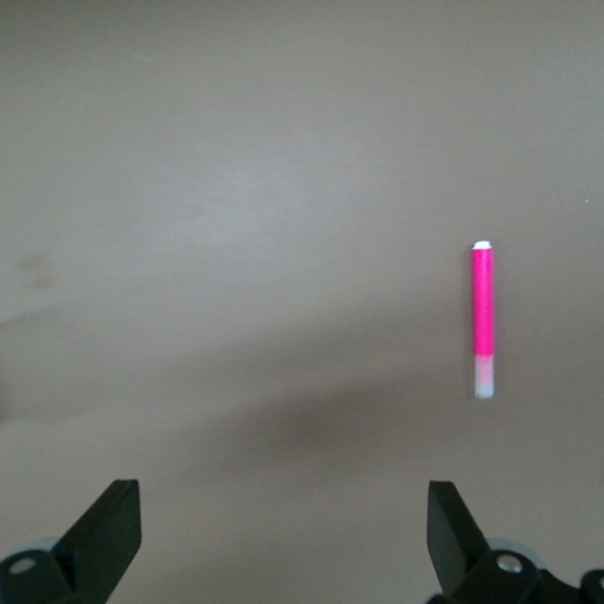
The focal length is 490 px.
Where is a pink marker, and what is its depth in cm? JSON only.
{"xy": [481, 252], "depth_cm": 40.6}
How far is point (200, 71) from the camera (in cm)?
37.9
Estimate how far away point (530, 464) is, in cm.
43.6
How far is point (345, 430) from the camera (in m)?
0.42
